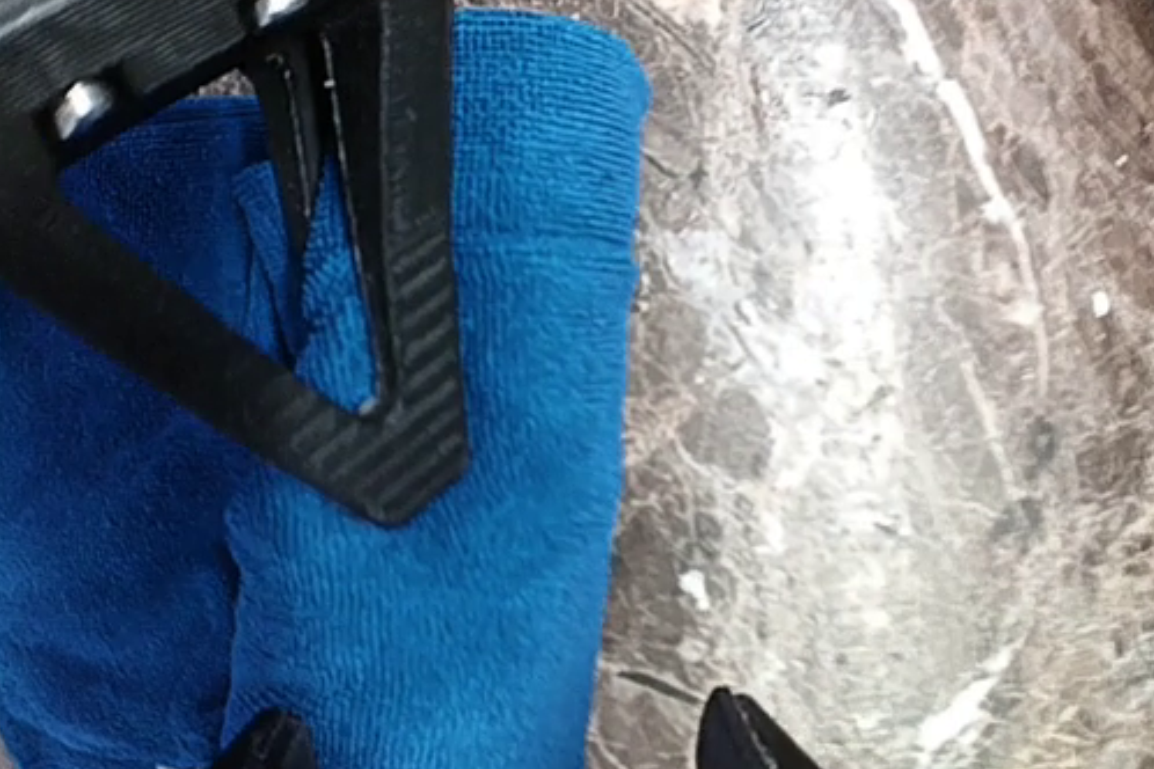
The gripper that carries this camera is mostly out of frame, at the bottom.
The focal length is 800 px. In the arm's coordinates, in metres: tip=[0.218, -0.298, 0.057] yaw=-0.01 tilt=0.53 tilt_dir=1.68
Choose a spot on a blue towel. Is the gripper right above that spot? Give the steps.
Blue towel: pixel (443, 573)
Spot straight below the gripper: (509, 741)
Error right in the picture ≈ -0.008 m
Error up in the picture ≈ 0.023 m
Picture right, in the arm's axes = (cos(yaw), sin(yaw)) = (cos(-0.01), sin(-0.01)) = (1.000, -0.010)
Picture up, in the arm's axes = (-sin(yaw), cos(yaw)) = (0.010, 1.000)
Move = error right × picture right + error up × picture up = -0.008 × (1.000, -0.010) + 0.023 × (0.010, 1.000) = (-0.008, 0.023) m
Target = tip + move = (0.218, -0.298) + (-0.008, 0.023) = (0.210, -0.275) m
Length of the move = √((-0.008)² + 0.023²) = 0.024 m
Lined up (within 0.02 m)? 0.024 ≥ 0.02, so no
